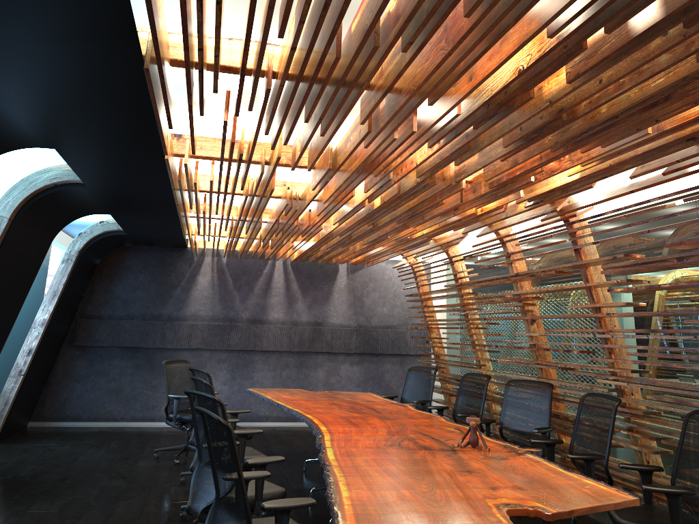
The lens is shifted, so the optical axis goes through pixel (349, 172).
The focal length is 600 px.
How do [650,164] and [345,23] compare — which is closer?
[345,23]

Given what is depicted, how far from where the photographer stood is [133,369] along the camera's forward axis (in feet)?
33.9

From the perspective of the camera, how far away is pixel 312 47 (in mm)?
2707

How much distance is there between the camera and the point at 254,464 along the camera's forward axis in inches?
158

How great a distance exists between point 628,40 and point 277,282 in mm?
9445

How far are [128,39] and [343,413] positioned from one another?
485 cm

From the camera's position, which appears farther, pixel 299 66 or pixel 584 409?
pixel 584 409

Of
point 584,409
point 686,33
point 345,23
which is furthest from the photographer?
point 584,409

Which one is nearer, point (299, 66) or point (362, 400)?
point (299, 66)

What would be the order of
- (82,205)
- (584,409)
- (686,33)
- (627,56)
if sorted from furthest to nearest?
(82,205), (584,409), (627,56), (686,33)

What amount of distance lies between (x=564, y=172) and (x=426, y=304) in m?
5.54

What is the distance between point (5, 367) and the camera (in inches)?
392

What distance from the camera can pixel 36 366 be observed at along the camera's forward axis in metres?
8.94

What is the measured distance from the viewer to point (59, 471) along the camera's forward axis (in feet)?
22.6

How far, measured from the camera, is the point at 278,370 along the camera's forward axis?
10.9 meters

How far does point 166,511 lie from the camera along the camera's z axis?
5563mm

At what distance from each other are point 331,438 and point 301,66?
11.1ft

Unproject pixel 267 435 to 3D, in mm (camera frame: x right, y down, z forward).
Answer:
(-1324, 4276, 9713)

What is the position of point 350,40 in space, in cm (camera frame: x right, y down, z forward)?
(0, -63, 288)

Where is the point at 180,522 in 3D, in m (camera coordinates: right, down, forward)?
(-1.48, 3.08, 5.25)

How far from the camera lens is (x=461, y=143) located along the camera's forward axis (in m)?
4.09

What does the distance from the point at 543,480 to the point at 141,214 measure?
5.68m

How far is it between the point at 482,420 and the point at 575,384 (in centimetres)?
106
